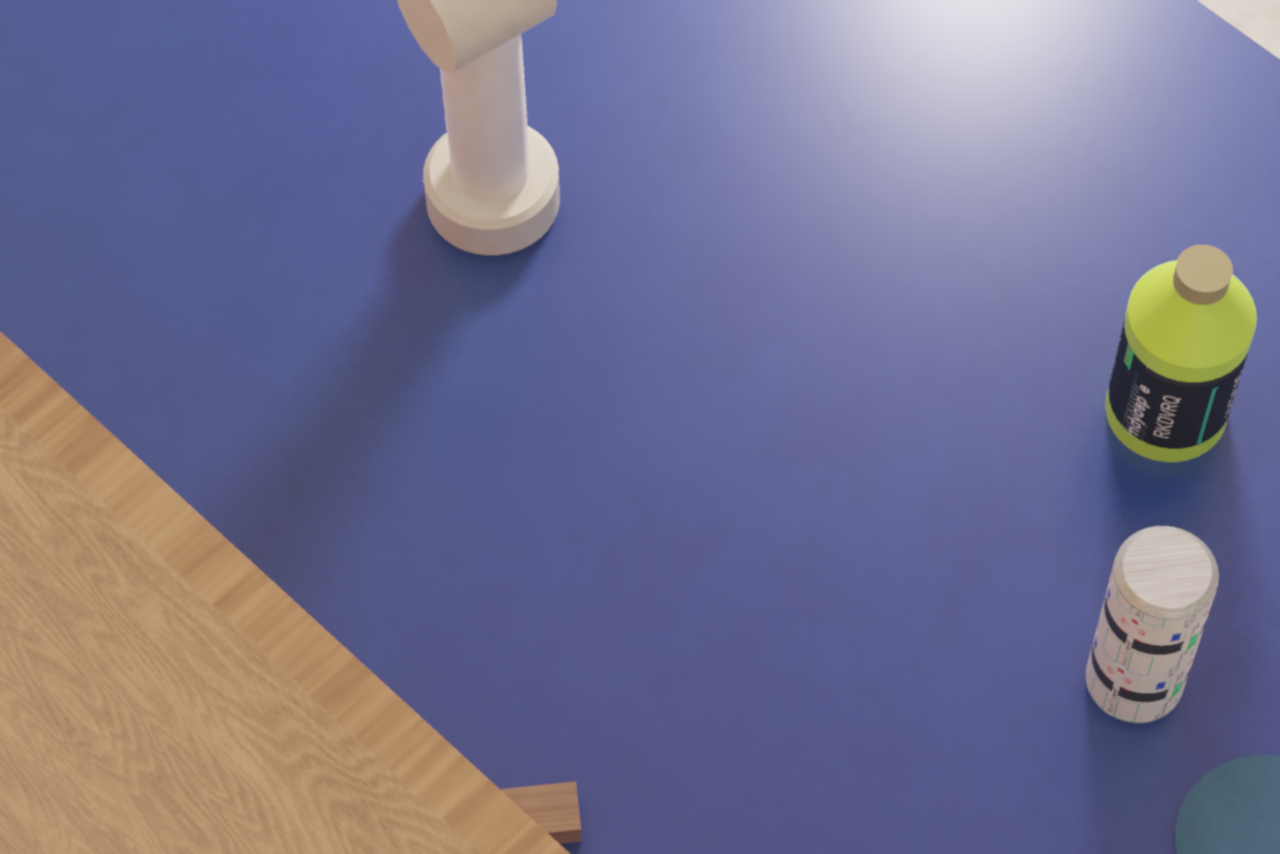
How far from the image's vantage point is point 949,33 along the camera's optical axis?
6.328 ft

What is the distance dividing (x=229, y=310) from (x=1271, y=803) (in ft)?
2.154

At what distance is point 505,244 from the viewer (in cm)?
183.7

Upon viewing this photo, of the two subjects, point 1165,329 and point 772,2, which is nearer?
point 1165,329

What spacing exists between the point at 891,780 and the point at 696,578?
160 millimetres

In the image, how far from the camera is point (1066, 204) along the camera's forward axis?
6.118 ft

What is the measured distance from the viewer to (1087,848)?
165.9 centimetres

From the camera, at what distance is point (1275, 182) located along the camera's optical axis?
1871 millimetres

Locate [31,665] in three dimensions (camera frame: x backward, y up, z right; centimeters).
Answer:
(-139.4, -10.6, -27.1)

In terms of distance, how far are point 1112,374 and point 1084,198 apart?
5.79 inches

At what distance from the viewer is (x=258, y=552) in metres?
1.752

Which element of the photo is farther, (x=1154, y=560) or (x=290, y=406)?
(x=290, y=406)

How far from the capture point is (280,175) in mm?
1880

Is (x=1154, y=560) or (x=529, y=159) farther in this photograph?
(x=529, y=159)

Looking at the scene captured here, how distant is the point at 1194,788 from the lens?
167.2 centimetres

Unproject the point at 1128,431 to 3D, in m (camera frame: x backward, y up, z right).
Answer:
(-1.768, -0.003, 0.276)

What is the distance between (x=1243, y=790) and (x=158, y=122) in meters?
0.757
